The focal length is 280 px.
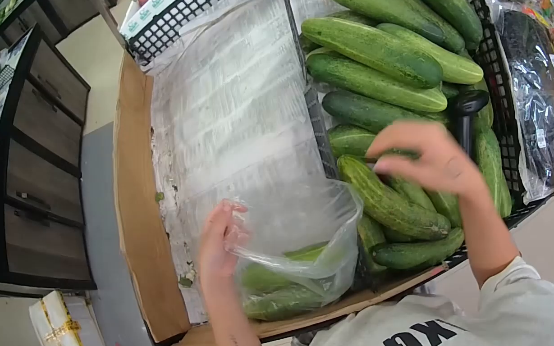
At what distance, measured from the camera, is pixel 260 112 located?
52.6 centimetres

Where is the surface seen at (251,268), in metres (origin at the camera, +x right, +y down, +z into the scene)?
(-0.049, 0.163, 0.457)

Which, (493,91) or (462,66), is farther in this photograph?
(493,91)

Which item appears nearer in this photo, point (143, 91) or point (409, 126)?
point (409, 126)

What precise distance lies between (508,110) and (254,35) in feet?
1.853

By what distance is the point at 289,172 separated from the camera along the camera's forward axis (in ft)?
1.648

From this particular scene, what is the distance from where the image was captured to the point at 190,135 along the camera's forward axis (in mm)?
640

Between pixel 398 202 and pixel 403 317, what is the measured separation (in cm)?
18.4

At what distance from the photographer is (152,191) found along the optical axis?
25.33 inches

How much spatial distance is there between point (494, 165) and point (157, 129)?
0.792m

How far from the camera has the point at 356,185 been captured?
0.397 m

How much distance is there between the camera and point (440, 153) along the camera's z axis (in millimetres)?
234

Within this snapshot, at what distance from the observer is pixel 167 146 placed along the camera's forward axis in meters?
0.687

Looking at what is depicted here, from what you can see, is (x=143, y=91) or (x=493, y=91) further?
(x=143, y=91)

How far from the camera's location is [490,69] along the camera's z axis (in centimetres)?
40.7

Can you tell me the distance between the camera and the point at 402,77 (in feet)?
1.128

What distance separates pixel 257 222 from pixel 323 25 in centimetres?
33.9

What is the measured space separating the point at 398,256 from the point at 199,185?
1.395 feet

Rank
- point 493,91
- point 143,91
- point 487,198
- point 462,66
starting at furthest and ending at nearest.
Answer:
point 143,91, point 493,91, point 462,66, point 487,198

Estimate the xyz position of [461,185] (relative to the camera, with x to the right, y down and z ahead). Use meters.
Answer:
(0.185, 0.017, 0.238)

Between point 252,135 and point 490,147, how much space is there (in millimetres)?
444

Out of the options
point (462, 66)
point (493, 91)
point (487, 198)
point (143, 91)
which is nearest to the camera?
point (487, 198)

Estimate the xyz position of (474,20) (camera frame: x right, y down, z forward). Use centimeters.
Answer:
(33.9, -26.9, 34.2)
